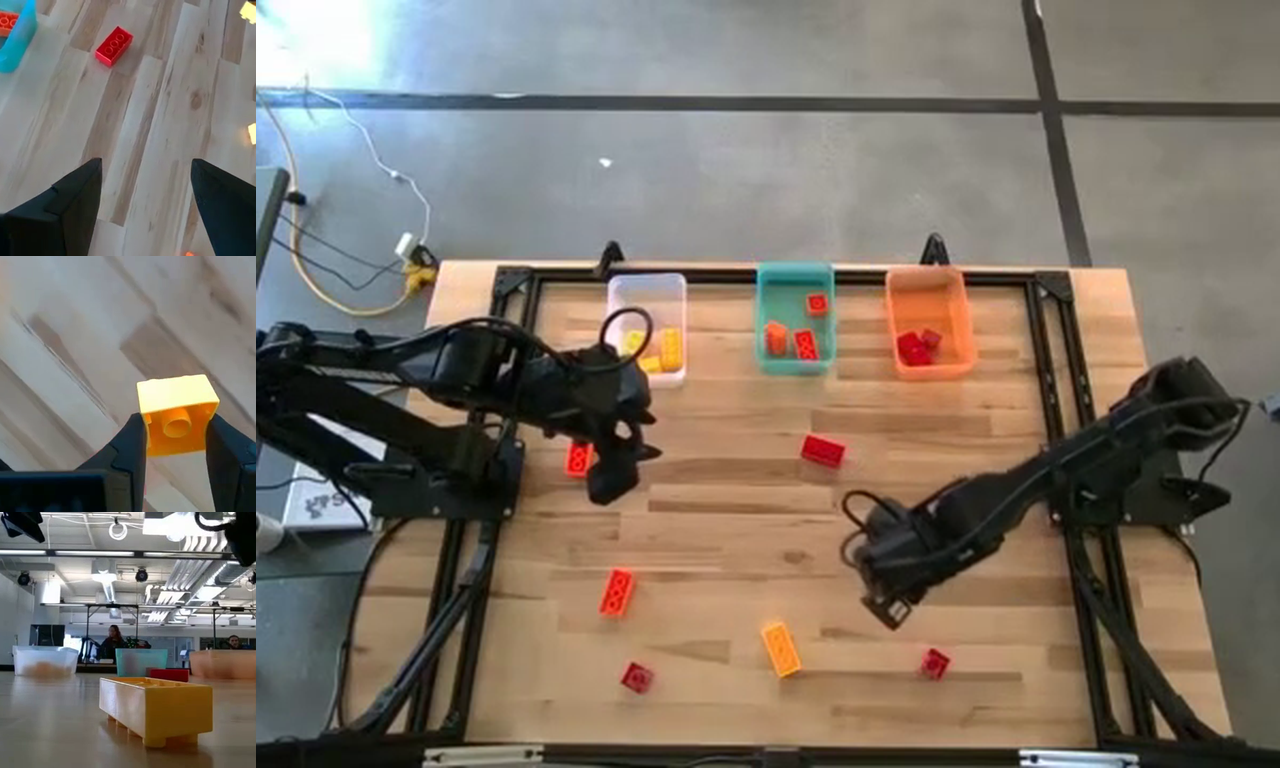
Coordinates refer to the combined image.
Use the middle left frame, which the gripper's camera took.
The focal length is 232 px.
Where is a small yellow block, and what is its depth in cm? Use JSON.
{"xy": [175, 416], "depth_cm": 9.2}
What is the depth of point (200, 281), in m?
0.157
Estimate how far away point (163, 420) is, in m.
0.094
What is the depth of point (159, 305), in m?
0.166
